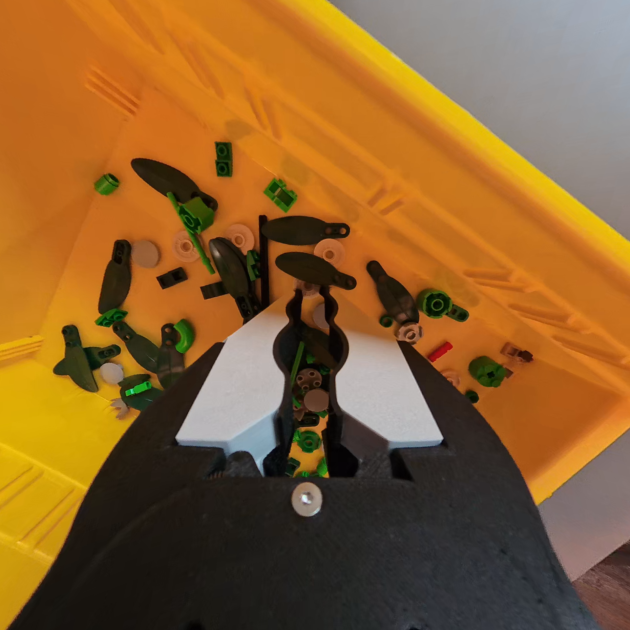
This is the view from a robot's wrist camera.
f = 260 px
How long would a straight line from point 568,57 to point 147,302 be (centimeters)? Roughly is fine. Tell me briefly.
Point 568,57 and point 147,302 sit about 25 centimeters from each other.
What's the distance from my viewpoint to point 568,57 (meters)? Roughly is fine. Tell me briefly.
Point 568,57 sits 0.13 meters from the camera.
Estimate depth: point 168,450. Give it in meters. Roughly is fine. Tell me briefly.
The camera is separated from point 168,450 by 0.06 meters.
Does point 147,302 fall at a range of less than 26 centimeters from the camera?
Yes.
